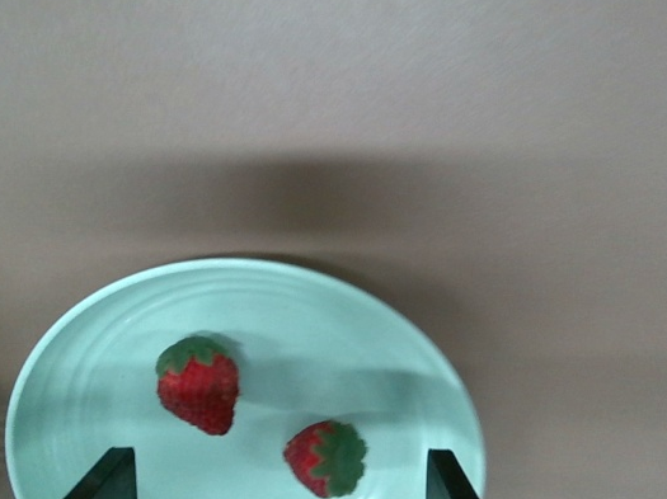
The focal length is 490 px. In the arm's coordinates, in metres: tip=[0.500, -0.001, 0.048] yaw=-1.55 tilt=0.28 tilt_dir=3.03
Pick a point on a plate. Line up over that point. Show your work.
Plate: pixel (323, 351)
Going straight down, the gripper lands at: (294, 375)
Error right in the image ~ 0.013 m
Error up in the image ~ 0.013 m
Image right, in the arm's axes = (cos(yaw), sin(yaw)) = (cos(-1.55), sin(-1.55)) = (0.021, -1.000)
Image up, in the arm's axes = (-sin(yaw), cos(yaw)) = (1.000, 0.021)
Move = error right * image right + error up * image up = 0.013 * (0.021, -1.000) + 0.013 * (1.000, 0.021) = (0.013, -0.013) m
Goal = tip + move = (0.500, -0.001) + (0.013, -0.013) = (0.513, -0.014) m
Length of the move = sqrt(0.013**2 + (-0.013)**2) = 0.018 m
Lined up to begin with (within 0.02 m)? 0.018 < 0.02, so yes
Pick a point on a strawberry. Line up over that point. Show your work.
Strawberry: pixel (198, 376)
Going straight down, the gripper lands at: (294, 375)
Error right in the image ~ -0.033 m
Error up in the image ~ 0.016 m
Image right, in the arm's axes = (cos(yaw), sin(yaw)) = (cos(-1.55), sin(-1.55)) = (0.021, -1.000)
Image up, in the arm's axes = (-sin(yaw), cos(yaw)) = (1.000, 0.021)
Move = error right * image right + error up * image up = -0.033 * (0.021, -1.000) + 0.016 * (1.000, 0.021) = (0.015, 0.033) m
Goal = tip + move = (0.500, -0.001) + (0.015, 0.033) = (0.515, 0.032) m
Length of the move = sqrt(0.015**2 + 0.033**2) = 0.036 m
Lined up to begin with (within 0.02 m)? 0.036 >= 0.02, so no
